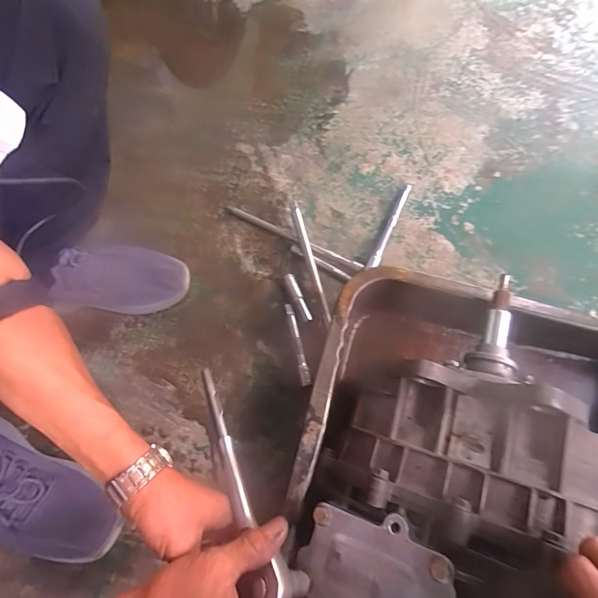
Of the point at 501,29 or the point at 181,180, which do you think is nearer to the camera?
the point at 181,180

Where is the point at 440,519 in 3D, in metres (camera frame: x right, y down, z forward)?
(0.121, 0.189, 0.327)

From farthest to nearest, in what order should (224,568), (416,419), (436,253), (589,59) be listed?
(589,59) > (436,253) > (416,419) > (224,568)

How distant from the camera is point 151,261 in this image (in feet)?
1.869

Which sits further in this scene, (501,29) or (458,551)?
(501,29)

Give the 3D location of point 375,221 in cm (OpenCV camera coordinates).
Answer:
(12.8, -12.9, 63.4)

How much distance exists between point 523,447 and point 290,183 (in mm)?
521

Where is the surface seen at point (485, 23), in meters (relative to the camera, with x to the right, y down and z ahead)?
(0.391, -0.578, 0.801)

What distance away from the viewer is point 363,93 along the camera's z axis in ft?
2.426

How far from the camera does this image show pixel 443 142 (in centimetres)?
69.0

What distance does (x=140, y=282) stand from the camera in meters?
0.550

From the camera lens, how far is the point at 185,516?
0.300 meters

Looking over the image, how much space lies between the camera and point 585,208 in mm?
632

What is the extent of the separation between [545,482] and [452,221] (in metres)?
0.425

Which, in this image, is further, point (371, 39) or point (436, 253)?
point (371, 39)

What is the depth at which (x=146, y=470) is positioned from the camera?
0.308m

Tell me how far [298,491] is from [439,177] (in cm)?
54.7

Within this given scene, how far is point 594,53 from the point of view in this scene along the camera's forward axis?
75.3 centimetres

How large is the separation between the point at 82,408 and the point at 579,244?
28.15 inches

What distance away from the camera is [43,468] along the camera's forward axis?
45.6 cm

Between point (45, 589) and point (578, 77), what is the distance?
3.864ft

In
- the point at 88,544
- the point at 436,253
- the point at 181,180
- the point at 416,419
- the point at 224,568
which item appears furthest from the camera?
the point at 181,180

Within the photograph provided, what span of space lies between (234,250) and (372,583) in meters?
0.473
